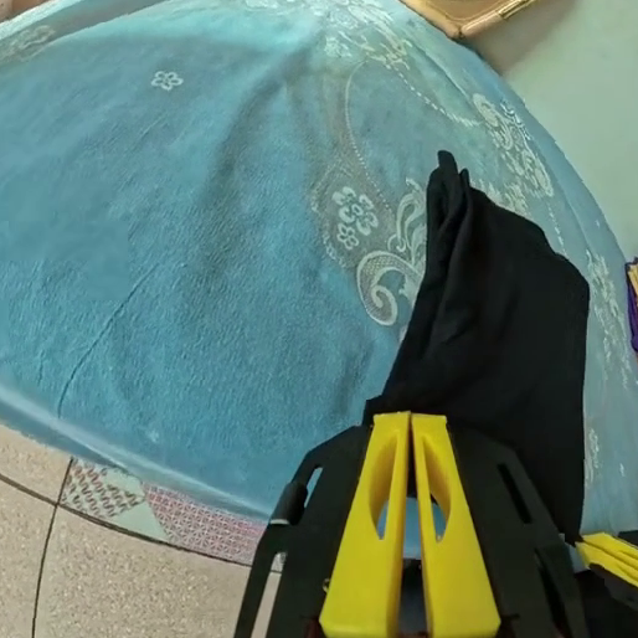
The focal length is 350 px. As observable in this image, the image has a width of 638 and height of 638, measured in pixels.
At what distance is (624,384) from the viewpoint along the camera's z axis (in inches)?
24.70

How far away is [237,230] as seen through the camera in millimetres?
246

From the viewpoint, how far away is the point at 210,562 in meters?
0.694

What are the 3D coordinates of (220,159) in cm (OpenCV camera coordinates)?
(-7.8, -12.2, 26.0)

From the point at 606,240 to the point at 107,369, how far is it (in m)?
1.323

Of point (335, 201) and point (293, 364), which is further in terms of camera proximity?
point (335, 201)

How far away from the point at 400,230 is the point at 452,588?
322 millimetres

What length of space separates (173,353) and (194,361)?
0.013 meters

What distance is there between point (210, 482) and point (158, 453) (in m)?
0.039

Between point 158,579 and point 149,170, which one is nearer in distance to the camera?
point 149,170

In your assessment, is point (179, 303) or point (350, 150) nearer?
point (179, 303)

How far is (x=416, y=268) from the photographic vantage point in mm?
328

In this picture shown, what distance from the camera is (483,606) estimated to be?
1.78 inches

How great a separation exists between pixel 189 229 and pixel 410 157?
0.962ft

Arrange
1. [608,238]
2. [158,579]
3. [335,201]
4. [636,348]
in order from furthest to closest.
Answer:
[608,238] > [636,348] > [158,579] > [335,201]

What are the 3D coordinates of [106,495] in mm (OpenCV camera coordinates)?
(-496, 336, 646)

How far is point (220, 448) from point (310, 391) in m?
0.067

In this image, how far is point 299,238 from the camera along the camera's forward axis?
267 millimetres

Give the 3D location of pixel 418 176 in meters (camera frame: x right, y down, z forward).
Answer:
(0.107, -0.174, 0.399)

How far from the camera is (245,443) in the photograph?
7.84 inches

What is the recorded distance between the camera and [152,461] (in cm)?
19.4

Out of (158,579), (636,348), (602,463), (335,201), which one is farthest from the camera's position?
(636,348)

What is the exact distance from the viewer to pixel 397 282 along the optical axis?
0.307 meters
